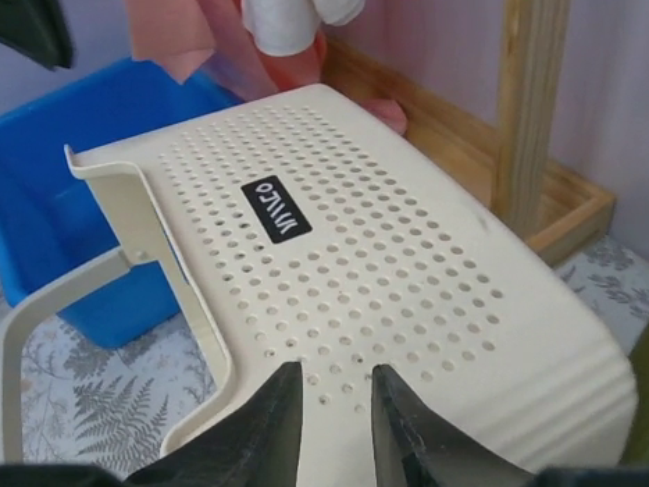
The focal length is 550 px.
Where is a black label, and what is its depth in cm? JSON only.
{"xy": [282, 219], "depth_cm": 28.0}
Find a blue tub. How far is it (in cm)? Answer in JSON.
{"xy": [45, 221], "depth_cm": 73.1}
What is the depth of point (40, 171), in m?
0.76
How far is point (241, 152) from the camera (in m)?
0.33
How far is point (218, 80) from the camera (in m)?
0.61
